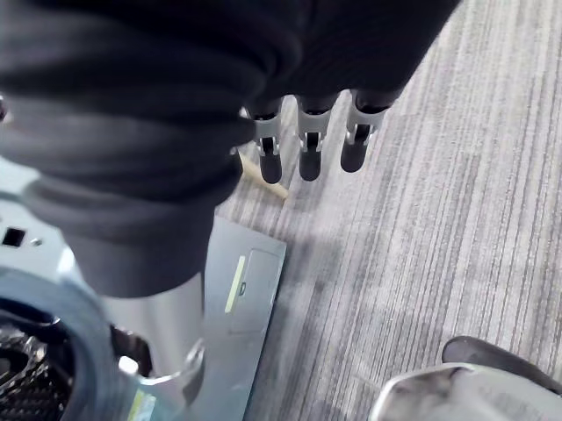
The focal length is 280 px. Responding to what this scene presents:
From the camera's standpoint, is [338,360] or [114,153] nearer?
[114,153]

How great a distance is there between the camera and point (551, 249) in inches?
16.16

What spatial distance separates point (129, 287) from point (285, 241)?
60.1 cm

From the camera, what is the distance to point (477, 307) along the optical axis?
437 millimetres

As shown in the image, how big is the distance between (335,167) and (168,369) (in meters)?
0.63

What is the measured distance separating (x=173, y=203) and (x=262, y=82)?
33mm

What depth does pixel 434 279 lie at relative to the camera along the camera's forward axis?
0.48 meters

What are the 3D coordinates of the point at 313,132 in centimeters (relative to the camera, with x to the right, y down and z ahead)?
(2.6, -5.2, 15.7)

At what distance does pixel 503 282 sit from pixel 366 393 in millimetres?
284

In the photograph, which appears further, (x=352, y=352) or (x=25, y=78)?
(x=352, y=352)

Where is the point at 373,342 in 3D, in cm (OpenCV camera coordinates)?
(18.9, 21.2, 49.7)

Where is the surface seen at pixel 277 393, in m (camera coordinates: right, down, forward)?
(0.021, 0.344, 0.564)

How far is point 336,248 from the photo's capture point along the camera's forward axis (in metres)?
0.59

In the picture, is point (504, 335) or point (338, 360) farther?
point (338, 360)

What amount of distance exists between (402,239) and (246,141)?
1.729ft

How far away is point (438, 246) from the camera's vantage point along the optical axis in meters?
0.49

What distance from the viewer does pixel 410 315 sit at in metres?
0.48

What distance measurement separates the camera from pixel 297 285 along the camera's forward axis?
2.008 feet

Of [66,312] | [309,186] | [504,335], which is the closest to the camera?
[66,312]

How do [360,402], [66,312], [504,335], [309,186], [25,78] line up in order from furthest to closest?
[309,186] > [360,402] > [504,335] > [66,312] > [25,78]

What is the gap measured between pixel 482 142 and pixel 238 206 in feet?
1.86

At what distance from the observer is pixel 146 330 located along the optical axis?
0.08 meters

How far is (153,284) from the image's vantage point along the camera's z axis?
7.3 centimetres
